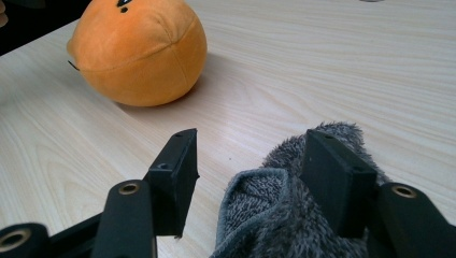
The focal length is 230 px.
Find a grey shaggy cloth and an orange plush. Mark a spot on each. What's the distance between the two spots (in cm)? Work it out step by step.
Grey shaggy cloth: at (272, 225), depth ≈ 13.5 cm
Orange plush: at (137, 46), depth ≈ 19.5 cm
Gap across the image ≈ 16.1 cm
Depth gap = 19.5 - 13.5 = 6.0 cm
Total distance = √(gap across the image² + depth gap²) = √(16.1² + 6.0²) = 17.2 cm
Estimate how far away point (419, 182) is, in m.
0.151
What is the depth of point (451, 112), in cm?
18.3
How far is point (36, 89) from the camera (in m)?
0.343
